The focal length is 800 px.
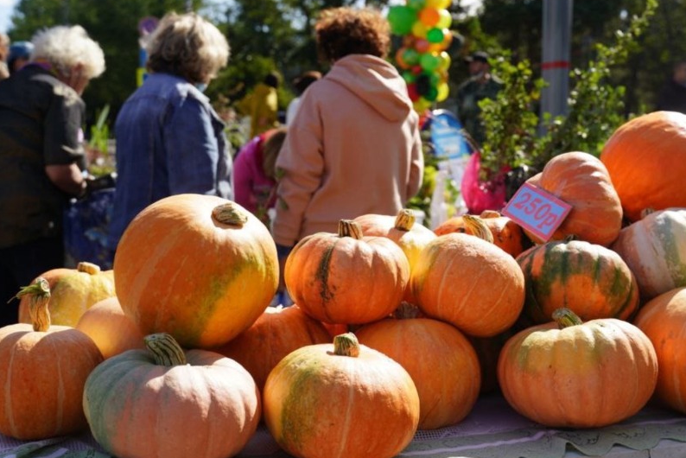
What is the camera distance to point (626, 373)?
5.45 feet

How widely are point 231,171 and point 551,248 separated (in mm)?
1870

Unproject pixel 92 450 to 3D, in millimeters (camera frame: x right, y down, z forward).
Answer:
(-490, 434, 1601)

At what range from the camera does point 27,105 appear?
3621mm

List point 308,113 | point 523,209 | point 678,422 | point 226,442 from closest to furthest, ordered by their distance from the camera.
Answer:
1. point 226,442
2. point 678,422
3. point 523,209
4. point 308,113

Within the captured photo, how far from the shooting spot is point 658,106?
8.67 metres

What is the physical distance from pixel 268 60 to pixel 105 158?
17555 millimetres

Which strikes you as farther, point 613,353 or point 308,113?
point 308,113

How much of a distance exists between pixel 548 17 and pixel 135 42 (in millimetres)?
37090

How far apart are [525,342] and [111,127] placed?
1110 inches

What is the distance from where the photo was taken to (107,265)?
3.92 m

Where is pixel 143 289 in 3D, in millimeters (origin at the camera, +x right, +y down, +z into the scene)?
(-422, 128, 1729)

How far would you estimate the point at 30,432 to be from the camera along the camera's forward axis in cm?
168

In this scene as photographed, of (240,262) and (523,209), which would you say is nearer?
(240,262)

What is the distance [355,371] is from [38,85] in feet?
8.72

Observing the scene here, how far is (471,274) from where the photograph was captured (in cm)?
181

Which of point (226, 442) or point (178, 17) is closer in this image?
point (226, 442)

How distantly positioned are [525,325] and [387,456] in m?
0.66

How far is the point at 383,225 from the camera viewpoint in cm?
216

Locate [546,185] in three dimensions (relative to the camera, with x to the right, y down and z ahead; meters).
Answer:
(0.56, -0.12, 2.18)

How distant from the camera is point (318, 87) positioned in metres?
3.38

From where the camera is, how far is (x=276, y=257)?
1.83 m

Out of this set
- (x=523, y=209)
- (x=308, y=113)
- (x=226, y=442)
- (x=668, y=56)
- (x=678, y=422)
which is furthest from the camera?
(x=668, y=56)
